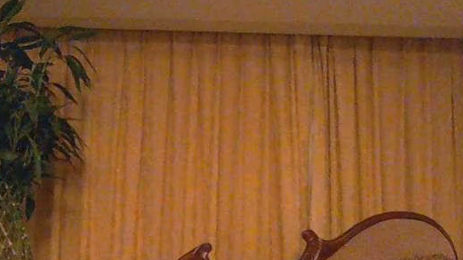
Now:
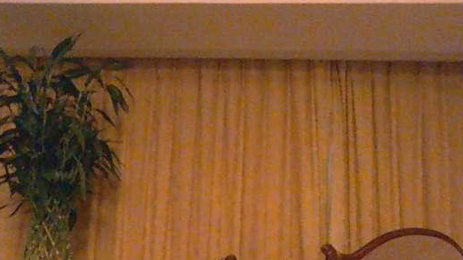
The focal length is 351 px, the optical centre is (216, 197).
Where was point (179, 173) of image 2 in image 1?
[150, 156]
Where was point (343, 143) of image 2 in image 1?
[324, 123]
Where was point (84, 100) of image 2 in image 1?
[39, 73]
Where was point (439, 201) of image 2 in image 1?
[421, 184]
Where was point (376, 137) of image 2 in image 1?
[358, 118]
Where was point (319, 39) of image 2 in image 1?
[300, 9]
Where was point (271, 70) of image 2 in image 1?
[248, 45]
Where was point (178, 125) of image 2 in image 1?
[148, 104]
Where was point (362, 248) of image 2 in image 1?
[344, 234]
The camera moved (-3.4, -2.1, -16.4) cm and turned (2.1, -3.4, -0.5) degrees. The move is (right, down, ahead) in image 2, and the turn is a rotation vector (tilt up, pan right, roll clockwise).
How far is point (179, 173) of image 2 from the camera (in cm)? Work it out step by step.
In image 1: (150, 156)
Lens distortion: small
Without the rotation = (150, 156) rotated by (-2.1, 3.4, 0.5) degrees = (172, 169)
Parallax in x = 172 - 179 = -7 px, too small to triangulate
Estimated depth ≈ 260.2 cm
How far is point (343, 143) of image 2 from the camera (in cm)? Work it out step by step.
In image 1: (324, 123)
Lens distortion: small
Without the rotation = (324, 123) rotated by (-2.1, 3.4, 0.5) degrees = (347, 136)
Parallax in y = 136 - 143 = -7 px, too small to triangulate
Estimated depth ≈ 257.7 cm
